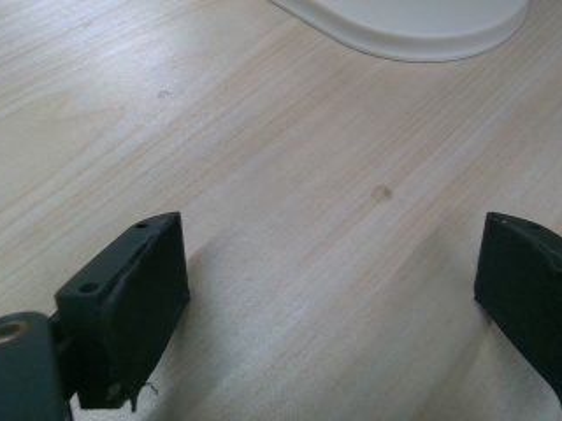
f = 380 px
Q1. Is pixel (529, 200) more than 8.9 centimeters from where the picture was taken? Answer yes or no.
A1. Yes

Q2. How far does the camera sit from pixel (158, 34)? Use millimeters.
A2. 157 millimeters, roughly.

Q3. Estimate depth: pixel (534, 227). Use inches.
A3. Looks like 3.0 inches.

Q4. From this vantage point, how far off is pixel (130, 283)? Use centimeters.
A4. The camera is 6.8 centimeters from pixel (130, 283).

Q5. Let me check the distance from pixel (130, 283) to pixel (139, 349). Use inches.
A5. roughly 0.5 inches

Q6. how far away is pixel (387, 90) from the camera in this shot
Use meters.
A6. Roughly 0.140 meters.

